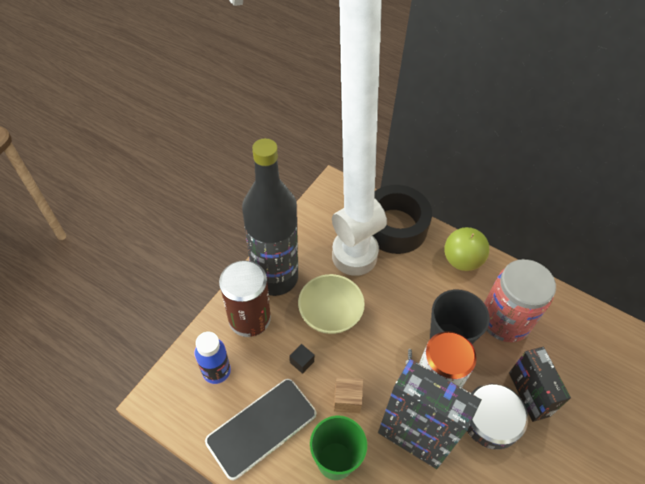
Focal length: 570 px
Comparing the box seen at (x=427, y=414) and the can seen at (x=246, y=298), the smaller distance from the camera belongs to the box.
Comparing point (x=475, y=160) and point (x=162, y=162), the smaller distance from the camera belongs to point (x=475, y=160).
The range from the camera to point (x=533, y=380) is 791 mm.
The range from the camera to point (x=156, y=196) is 1996 mm.
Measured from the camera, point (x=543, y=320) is 913 mm away.
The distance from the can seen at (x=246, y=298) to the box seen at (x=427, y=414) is 285 mm.
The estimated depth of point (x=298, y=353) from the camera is 843 mm.
